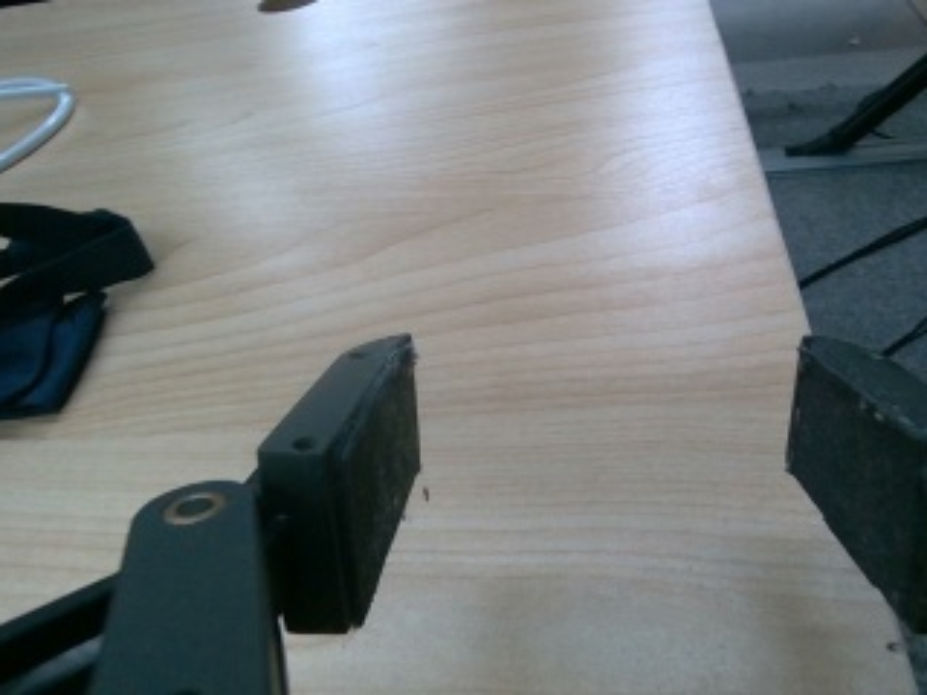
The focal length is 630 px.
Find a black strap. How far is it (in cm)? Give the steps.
Pixel: (76, 253)
Opposite edges: (14, 204), (47, 300)
Span in pixels = √((47 − 14)² + (300 − 204)²) = 102 px
Actual span ≈ 3.0 cm
Depth = focal length × actual span ÷ span in pixels = 630 × 3.0 ÷ 102 = 18.5 cm
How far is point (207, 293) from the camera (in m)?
0.202
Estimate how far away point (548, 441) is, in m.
0.145
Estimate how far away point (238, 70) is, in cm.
32.8
